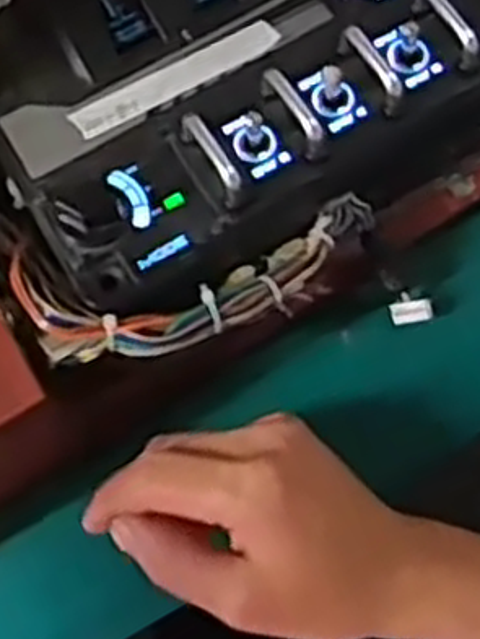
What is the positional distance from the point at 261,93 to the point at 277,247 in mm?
54

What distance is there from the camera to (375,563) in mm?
348

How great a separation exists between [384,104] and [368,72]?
0.01 metres

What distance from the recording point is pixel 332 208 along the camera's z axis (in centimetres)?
37.4

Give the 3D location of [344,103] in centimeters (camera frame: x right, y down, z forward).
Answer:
(3.6, -7.5, 36.4)

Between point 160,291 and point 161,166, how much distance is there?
0.04 metres

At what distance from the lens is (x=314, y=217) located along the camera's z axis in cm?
37.4

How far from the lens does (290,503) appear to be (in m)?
0.33

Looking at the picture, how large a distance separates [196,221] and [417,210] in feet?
0.34

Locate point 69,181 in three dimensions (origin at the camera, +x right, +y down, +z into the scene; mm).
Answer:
(-57, -47, 365)

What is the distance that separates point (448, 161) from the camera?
400 mm

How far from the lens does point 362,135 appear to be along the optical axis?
1.203 ft

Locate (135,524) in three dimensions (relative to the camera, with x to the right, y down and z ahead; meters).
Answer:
(-0.033, 0.065, 0.357)

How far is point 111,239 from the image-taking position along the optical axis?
355 millimetres

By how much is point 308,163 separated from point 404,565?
5.31 inches

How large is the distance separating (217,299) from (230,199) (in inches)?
1.36

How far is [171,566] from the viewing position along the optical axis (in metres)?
0.35

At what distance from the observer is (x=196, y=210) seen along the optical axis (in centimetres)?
35.7
